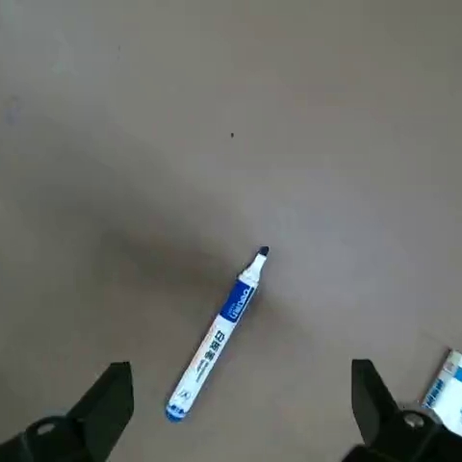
Quick sanity check: is the marker at pixel (x=184, y=395) closer than 20 cm to the end effector tips?
=> yes
